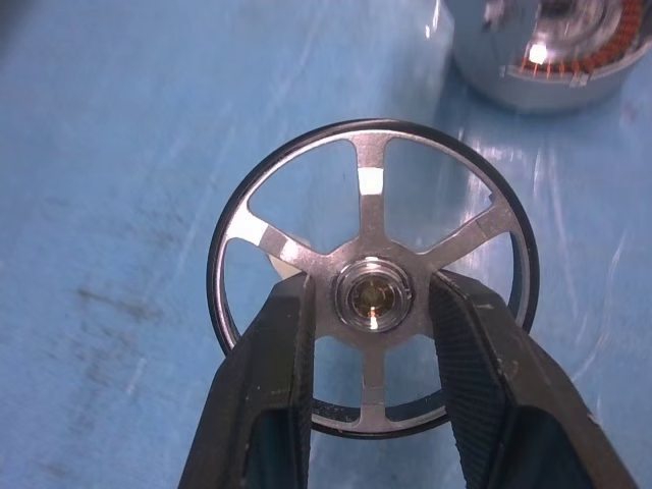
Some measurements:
If you stretched a string from the spot at pixel [174, 313] straight to the spot at pixel [223, 124], how long would it be, in m? Answer: 0.115
How much distance separates the camera from the spot at pixel [141, 260], in m? Answer: 0.227
How far does the camera sit from the spot at pixel [495, 421], in m? Answer: 0.061
What depth would a depth sensor at the camera report for the spot at pixel [464, 112], in m? Answer: 0.214
Is the spot at pixel [364, 222] located more distant from the camera compared to the spot at pixel [35, 450]? Write 1 for yes and 0 for no. Answer: 0
